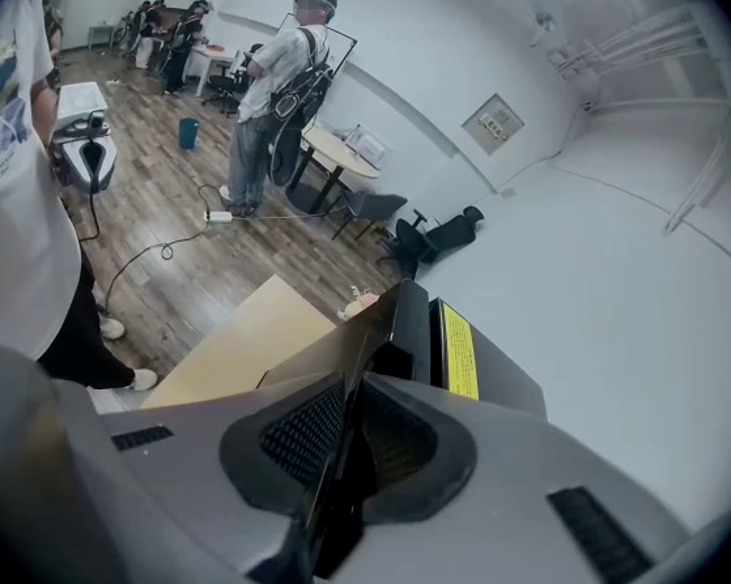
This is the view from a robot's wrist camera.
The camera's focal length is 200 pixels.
> What's the distance from my viewpoint to the spot at pixel (182, 272)?
1.003 metres
> Please tell me the depth of the spot at pixel (451, 320) as seen from the camera.
0.166 metres
> Tell me how far into the scene the spot at pixel (300, 316) sits, measured from the camera.
0.617 metres
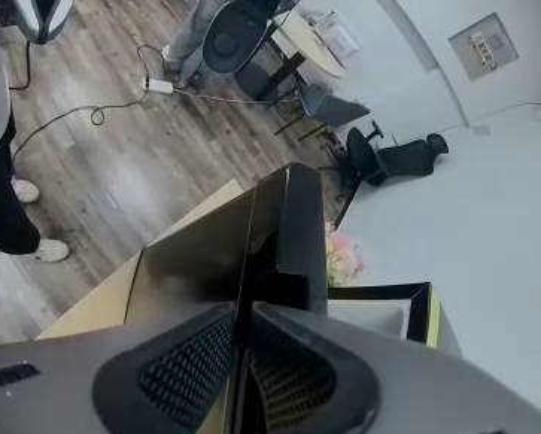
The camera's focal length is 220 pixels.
> What's the distance from my viewpoint to the spot at pixel (358, 154)?
2.182 metres
> Please tell me the depth of the spot at pixel (187, 157) as seen from the camera.
1.427 metres
> Tell me how far into the scene the spot at pixel (93, 278) sits, measured from the camera.
0.939 metres
